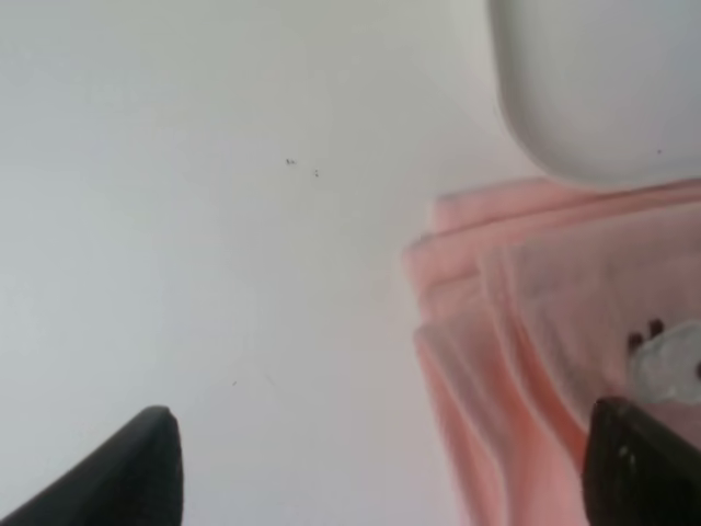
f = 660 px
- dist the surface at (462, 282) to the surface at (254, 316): 68 mm
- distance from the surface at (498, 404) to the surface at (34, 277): 154 mm
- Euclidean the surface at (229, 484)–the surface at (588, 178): 153 mm
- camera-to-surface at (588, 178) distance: 206 mm
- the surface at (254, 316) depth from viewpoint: 215 mm
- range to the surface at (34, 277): 214 mm
